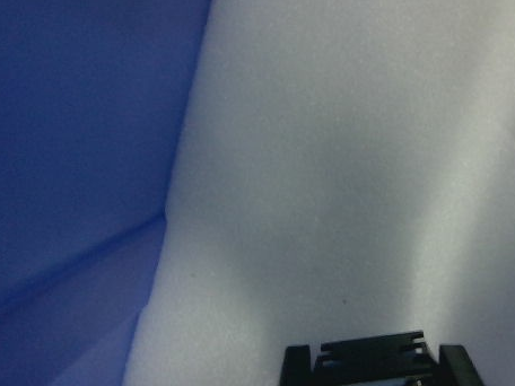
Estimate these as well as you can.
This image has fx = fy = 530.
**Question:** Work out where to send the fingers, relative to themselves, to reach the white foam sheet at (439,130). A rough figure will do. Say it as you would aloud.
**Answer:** right: two centimetres / up: seven centimetres / forward: two centimetres

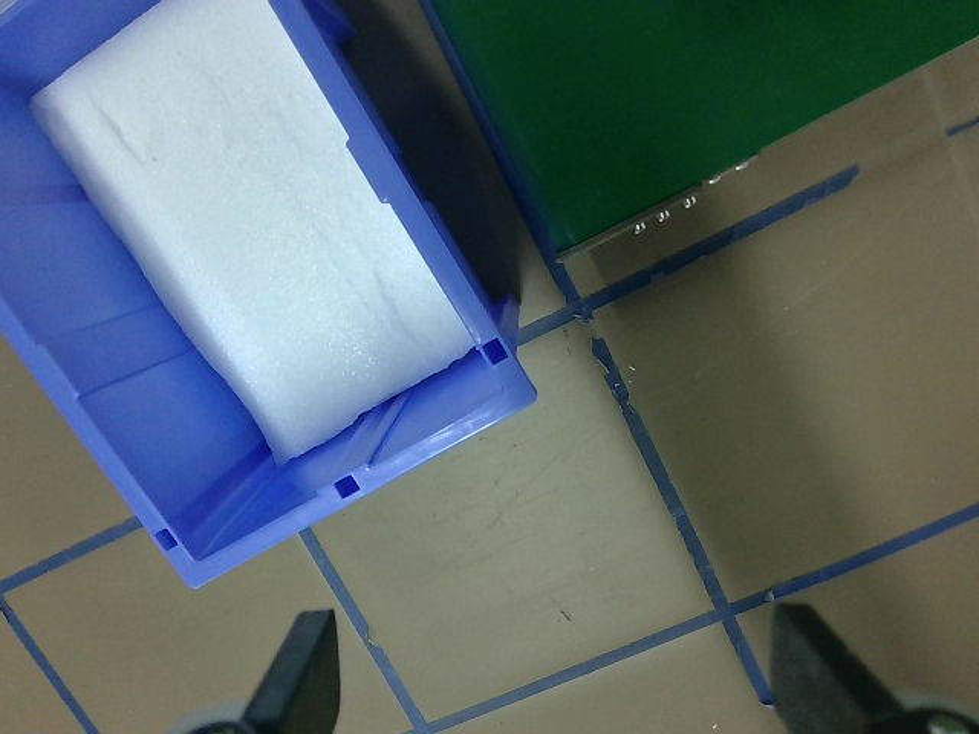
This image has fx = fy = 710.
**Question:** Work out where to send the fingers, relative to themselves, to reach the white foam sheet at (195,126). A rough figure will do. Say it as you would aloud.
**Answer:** left: eighteen centimetres / up: seventeen centimetres / forward: twenty-six centimetres

